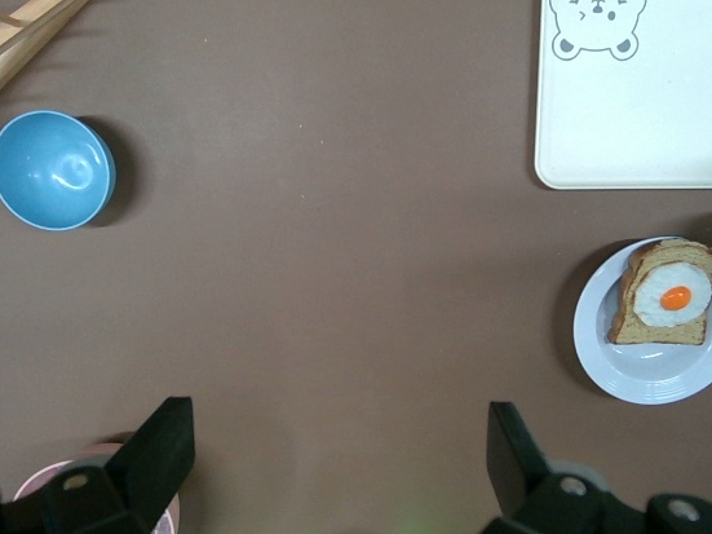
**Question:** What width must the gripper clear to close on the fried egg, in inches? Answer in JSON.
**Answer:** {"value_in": 3.7}

